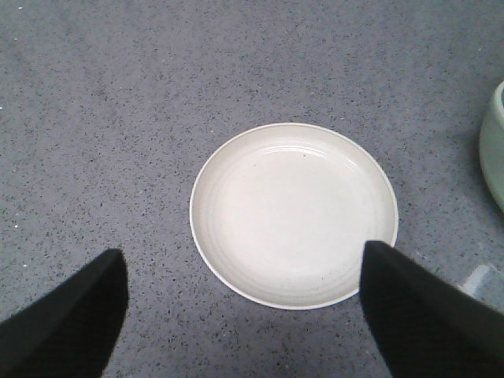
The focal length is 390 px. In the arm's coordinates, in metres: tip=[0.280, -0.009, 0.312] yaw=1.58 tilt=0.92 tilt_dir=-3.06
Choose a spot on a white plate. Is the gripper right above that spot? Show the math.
White plate: pixel (289, 198)
Going straight down, the gripper lands at: (261, 358)
Offset right in the picture ≈ 0.032 m
Offset up in the picture ≈ 0.147 m
Picture right, in the arm's axes = (cos(yaw), sin(yaw)) = (cos(1.58), sin(1.58)) = (-0.009, 1.000)
Picture up, in the arm's axes = (-sin(yaw), cos(yaw)) = (-1.000, -0.009)
Move = offset right × picture right + offset up × picture up = 0.032 × (-0.009, 1.000) + 0.147 × (-1.000, -0.009) = (-0.147, 0.031) m
Target = tip + move = (0.280, -0.009) + (-0.147, 0.031) = (0.133, 0.022) m
Length of the move = √((-0.147)² + 0.031²) = 0.150 m
Lined up (within 0.02 m)? 0.150 ≥ 0.02, so no
